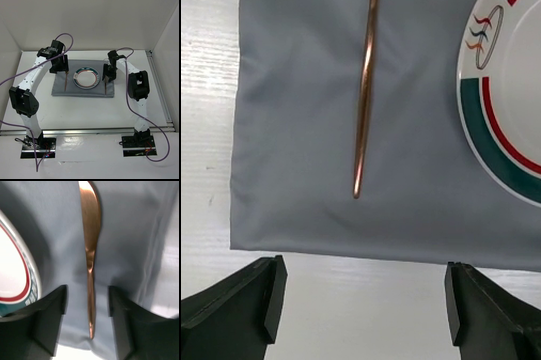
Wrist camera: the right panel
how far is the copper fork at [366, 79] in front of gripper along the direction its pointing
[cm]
about 18.4 cm
